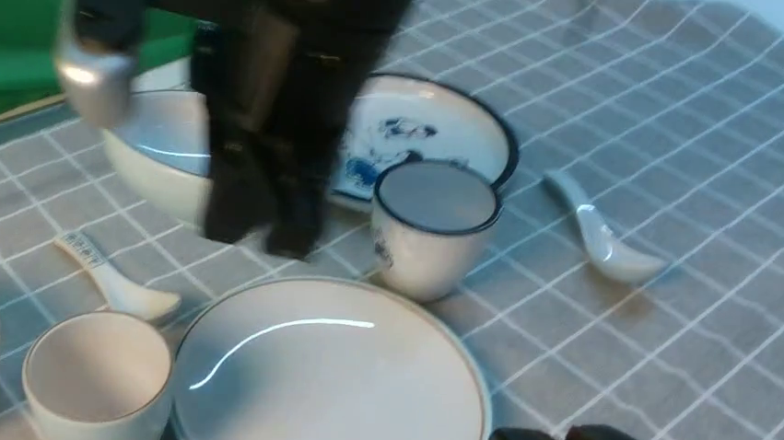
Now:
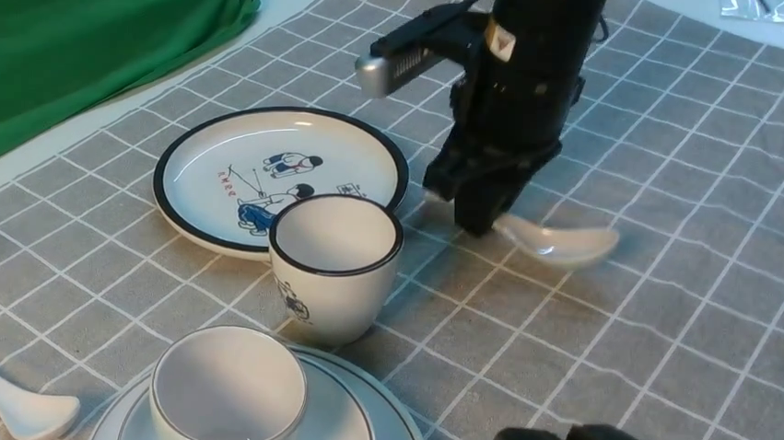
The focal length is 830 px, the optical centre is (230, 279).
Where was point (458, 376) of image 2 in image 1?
[531, 348]
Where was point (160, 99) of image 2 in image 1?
hidden
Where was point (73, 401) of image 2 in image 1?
[173, 298]
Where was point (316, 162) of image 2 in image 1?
[430, 132]
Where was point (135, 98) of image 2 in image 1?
hidden
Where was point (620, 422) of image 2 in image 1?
[677, 417]
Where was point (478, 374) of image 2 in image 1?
[550, 350]
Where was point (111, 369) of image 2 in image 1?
[209, 279]
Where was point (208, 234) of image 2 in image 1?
hidden
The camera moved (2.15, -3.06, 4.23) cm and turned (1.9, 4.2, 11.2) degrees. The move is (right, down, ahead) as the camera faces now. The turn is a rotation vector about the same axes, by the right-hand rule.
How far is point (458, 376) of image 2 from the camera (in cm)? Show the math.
Same point in image 1: (531, 348)
Lens distortion: small
Corrected for the turn = (531, 348) rotated by (-1.9, -4.2, -11.2) degrees = (475, 321)
Parallax in y = 321 - 376 = -55 px
Pixels from centre = 321 - 279 = 42 px
Depth = (focal length × move down - pixels from centre × move ahead) / parallax = (830 × (-3.06) - 42 × 4.23) / (-55) = (-2539.8 - 177.66) / (-55) = -2717.46 / (-55) = 49.4 cm
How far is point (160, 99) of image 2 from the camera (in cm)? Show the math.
Same point in image 1: hidden, so can't triangulate
Depth by eye ≈ 76.0 cm
